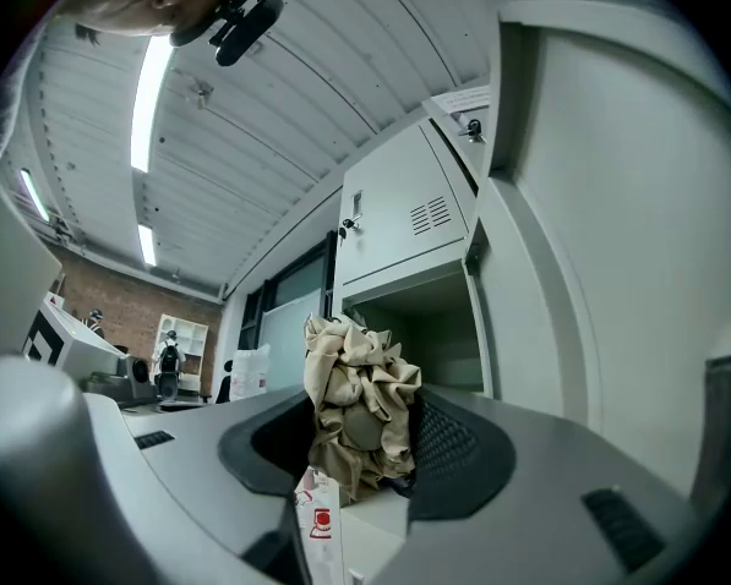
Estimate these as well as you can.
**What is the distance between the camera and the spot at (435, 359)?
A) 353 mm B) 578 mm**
B

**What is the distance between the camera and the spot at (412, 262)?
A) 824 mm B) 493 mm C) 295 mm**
C

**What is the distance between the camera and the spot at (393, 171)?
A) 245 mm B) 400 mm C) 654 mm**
B

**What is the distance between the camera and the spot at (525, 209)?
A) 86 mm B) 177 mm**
A

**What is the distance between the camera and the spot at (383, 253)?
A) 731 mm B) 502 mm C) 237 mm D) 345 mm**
D

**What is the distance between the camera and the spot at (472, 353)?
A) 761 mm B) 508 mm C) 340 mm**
B

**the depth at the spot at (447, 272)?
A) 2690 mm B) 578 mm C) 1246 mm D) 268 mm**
D

